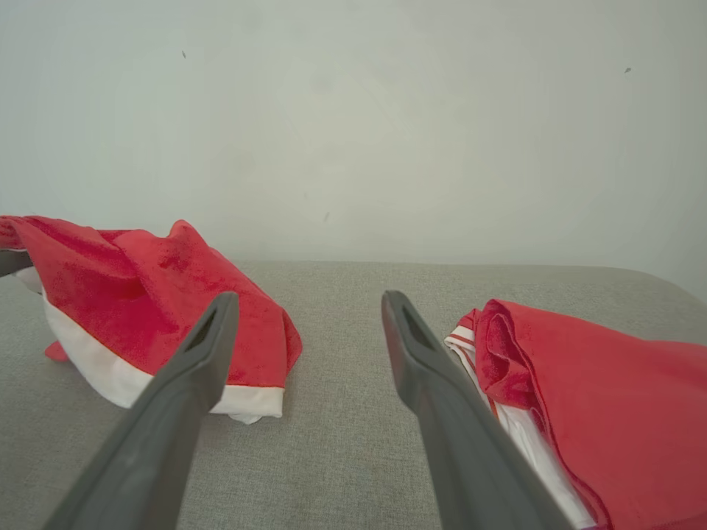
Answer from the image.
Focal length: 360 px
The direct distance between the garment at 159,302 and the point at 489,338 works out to 235 mm.
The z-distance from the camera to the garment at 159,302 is 192 mm.
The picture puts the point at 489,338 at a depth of 288 mm.
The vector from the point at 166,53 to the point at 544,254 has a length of 616 mm.
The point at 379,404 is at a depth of 268 mm.
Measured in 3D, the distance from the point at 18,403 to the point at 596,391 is 425 mm.
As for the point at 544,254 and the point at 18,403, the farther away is the point at 544,254.
